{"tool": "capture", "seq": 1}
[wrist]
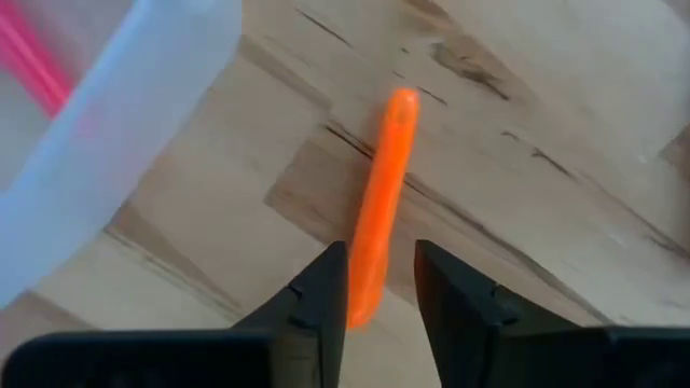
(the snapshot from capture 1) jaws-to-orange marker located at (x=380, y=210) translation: 0.0 cm to the left; 0.9 cm up; 1.5 cm forward.
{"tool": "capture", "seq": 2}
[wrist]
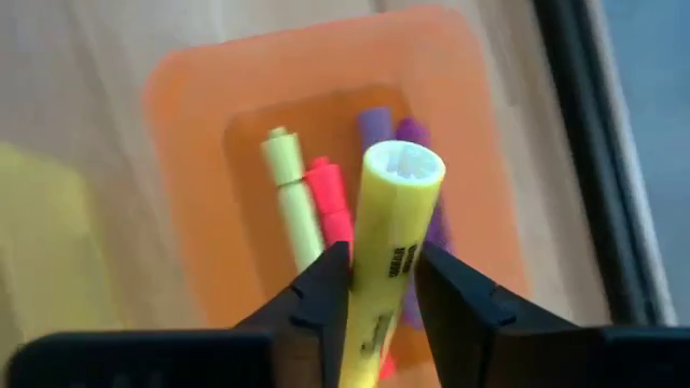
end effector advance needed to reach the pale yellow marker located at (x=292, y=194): 6.4 cm.
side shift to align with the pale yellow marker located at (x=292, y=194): 3.8 cm to the left.
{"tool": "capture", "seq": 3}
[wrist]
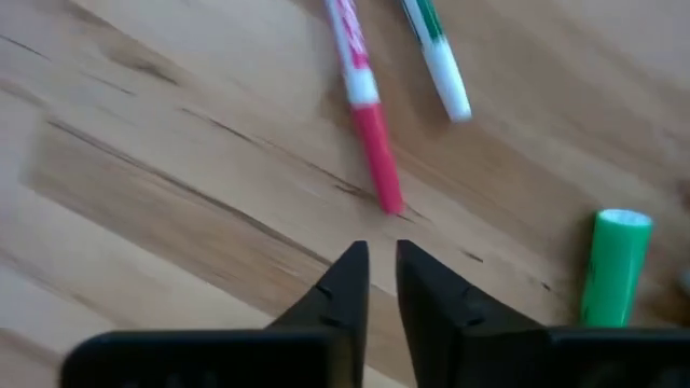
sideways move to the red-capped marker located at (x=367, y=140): 0.4 cm to the left.
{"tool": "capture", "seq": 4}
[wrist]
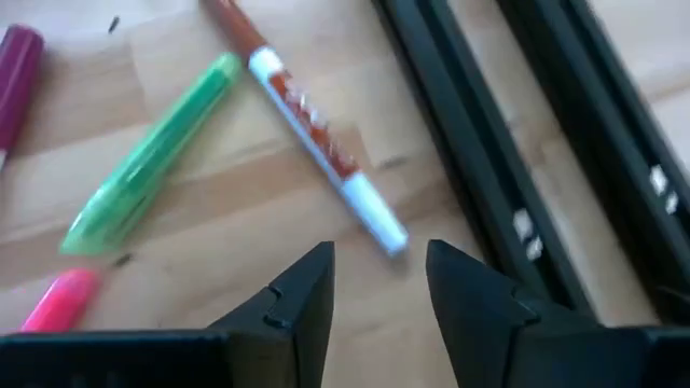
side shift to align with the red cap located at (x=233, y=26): 5.7 cm to the left.
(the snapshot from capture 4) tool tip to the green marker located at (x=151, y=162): 8.7 cm.
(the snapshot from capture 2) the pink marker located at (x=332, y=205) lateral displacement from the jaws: 1.9 cm to the left.
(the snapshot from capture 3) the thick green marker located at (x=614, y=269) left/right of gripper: Right.
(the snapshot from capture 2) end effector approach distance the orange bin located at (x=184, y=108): 9.1 cm.
